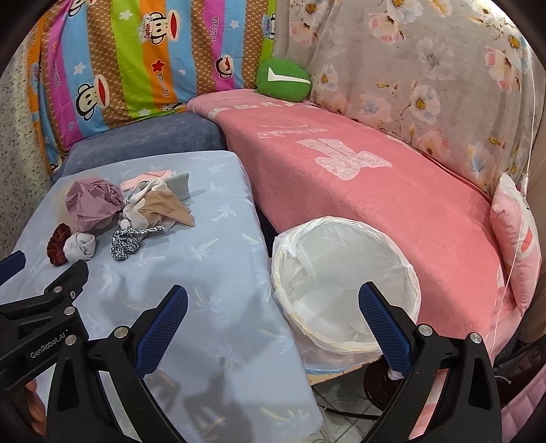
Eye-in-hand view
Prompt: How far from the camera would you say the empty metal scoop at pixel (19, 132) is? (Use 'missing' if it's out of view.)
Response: missing

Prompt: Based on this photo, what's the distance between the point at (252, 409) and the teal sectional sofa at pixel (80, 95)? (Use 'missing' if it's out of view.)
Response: missing

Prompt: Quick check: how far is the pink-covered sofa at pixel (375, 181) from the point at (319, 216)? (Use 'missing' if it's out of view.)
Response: approximately 17.4 centimetres

